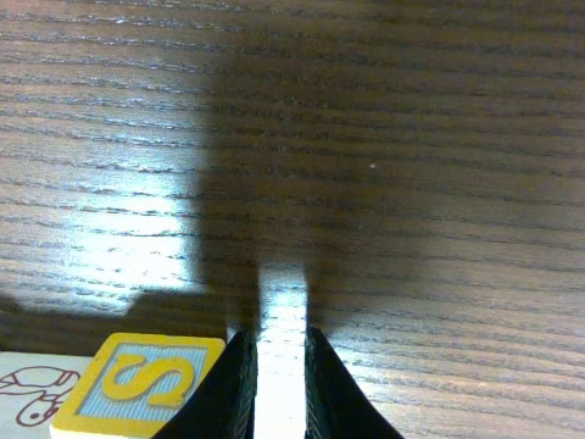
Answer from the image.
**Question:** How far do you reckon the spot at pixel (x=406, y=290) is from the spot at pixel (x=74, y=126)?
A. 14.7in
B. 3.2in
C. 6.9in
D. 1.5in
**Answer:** B

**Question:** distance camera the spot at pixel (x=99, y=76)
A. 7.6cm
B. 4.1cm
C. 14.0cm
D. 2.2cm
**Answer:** A

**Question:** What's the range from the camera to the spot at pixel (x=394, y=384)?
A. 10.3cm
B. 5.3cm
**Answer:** A

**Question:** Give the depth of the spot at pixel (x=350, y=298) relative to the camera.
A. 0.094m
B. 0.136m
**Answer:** A

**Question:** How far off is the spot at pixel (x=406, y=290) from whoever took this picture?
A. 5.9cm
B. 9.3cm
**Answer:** B

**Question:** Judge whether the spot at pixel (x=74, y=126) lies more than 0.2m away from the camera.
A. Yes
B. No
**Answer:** B

